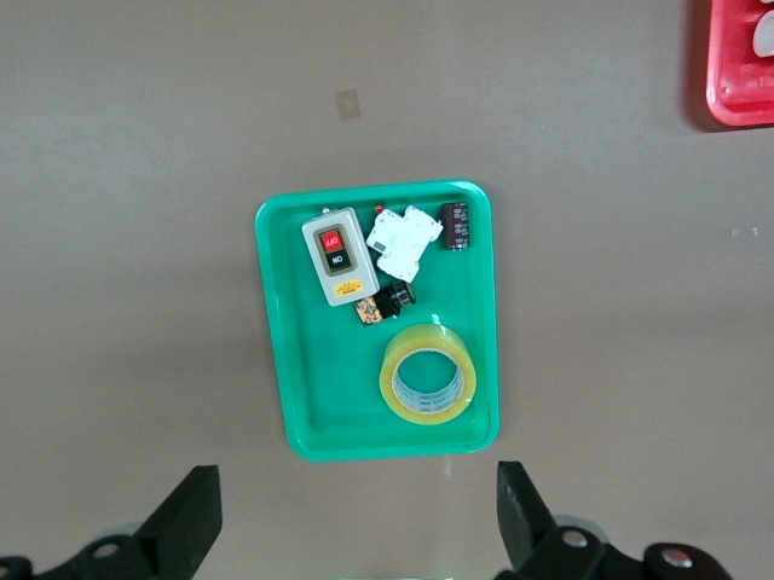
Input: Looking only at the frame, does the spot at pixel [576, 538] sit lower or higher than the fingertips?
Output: lower
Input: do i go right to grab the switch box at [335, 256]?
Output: no
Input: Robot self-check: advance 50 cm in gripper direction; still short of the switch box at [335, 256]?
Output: no
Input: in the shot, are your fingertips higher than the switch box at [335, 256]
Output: no
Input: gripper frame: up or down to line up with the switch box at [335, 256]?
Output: up
